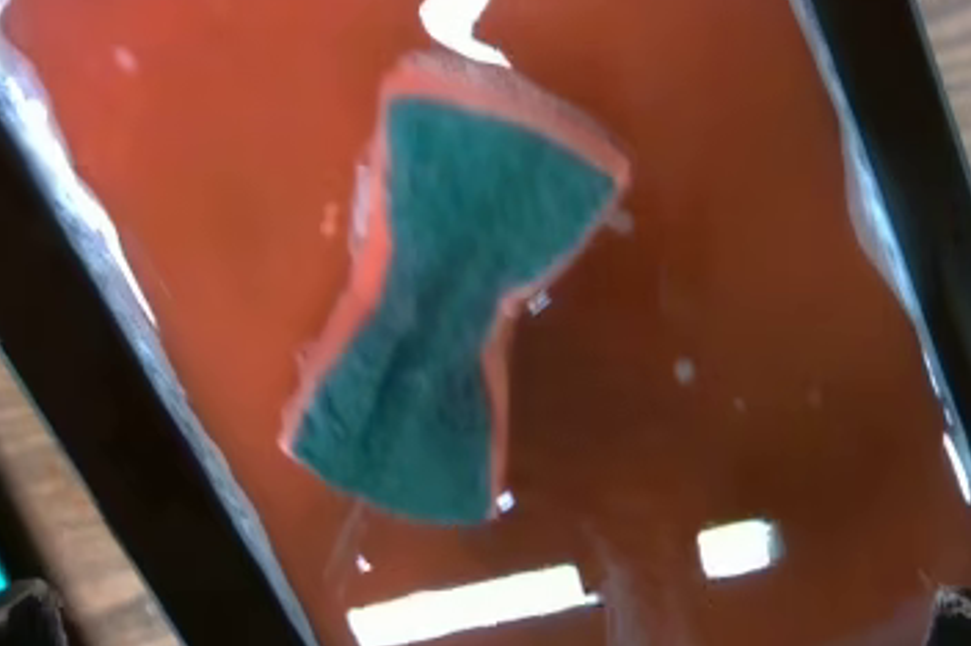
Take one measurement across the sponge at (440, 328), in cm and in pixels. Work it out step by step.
Actual size: about 9.9 cm
Endpoints: (380, 510), (524, 78)
Size in the image = sqrt((524 - 380)^2 + (510 - 78)^2) = 455 px
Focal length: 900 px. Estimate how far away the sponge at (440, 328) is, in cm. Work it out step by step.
Depth = focal length * actual size / size in the image = 900 * 9.9 / 455 = 19.6 cm
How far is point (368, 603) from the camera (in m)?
0.232
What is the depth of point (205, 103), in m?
0.200
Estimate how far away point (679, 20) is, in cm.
18.9
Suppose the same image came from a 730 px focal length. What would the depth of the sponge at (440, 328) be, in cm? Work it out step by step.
Depth = focal length * actual size / size in the image = 730 * 9.9 / 455 = 15.9 cm
